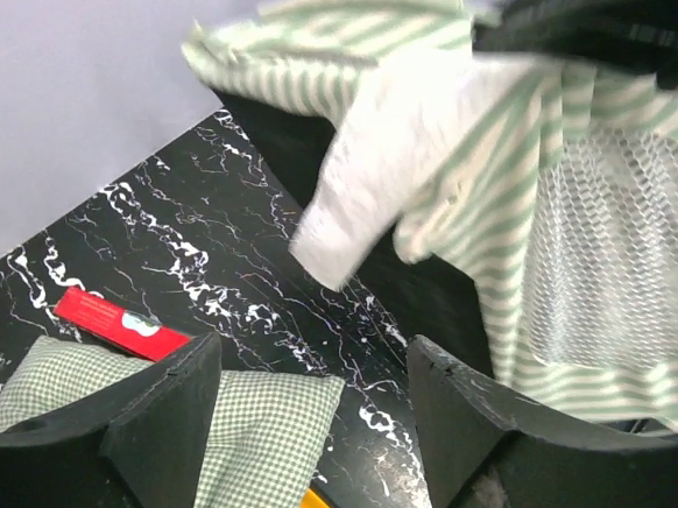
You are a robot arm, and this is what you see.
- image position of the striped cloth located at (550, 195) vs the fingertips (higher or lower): higher
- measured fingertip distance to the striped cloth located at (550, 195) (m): 0.207
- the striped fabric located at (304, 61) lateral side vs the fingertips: left
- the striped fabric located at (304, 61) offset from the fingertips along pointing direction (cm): 28.5
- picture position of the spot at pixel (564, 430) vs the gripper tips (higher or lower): lower
